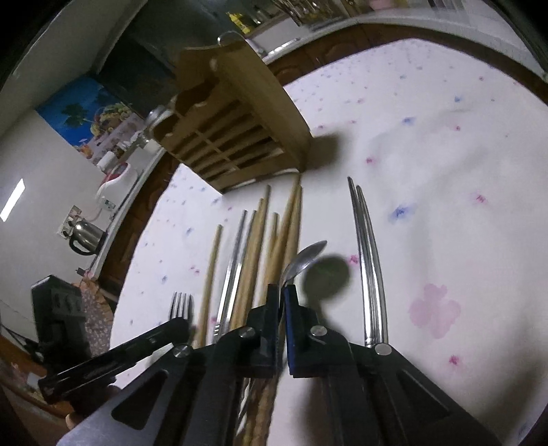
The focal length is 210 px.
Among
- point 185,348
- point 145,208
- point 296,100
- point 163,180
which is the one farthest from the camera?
point 163,180

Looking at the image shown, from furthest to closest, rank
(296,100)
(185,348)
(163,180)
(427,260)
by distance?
1. (163,180)
2. (296,100)
3. (427,260)
4. (185,348)

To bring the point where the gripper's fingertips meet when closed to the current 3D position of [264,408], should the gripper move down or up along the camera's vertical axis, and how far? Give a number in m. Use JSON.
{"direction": "down", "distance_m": 0.074}

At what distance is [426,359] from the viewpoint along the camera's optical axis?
0.230 ft

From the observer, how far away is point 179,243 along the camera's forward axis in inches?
11.53

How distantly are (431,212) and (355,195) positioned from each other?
6.0cm

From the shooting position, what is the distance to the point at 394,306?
9.6cm

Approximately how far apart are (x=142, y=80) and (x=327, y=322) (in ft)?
8.421

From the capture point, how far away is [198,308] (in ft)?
0.626

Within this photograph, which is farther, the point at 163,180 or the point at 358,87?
the point at 163,180

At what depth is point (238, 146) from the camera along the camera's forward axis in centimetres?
19.6

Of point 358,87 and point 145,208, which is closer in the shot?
point 358,87

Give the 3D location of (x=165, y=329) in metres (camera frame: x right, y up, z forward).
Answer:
(-0.103, -0.085, 0.158)

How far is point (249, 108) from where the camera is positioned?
0.152 meters

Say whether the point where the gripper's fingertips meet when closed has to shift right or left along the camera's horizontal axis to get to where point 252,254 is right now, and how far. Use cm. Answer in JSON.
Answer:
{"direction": "left", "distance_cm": 2.3}

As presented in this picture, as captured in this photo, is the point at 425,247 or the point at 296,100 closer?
the point at 425,247

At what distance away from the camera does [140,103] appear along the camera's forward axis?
1600 mm

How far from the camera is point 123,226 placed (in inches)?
35.19

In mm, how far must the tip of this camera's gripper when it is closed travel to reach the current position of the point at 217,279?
88

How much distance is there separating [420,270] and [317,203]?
97 millimetres

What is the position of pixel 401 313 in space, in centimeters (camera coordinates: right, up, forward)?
(6.4, -4.0, 9.1)

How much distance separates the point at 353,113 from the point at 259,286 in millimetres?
210

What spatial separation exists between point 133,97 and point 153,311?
2500 mm

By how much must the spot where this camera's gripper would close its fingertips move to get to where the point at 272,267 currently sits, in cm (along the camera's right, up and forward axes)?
(-0.6, 1.2, 3.1)

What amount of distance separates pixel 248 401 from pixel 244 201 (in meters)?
0.198

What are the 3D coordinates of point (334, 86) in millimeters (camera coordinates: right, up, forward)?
(92, 246, 277)

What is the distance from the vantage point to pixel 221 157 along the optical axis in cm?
21.7
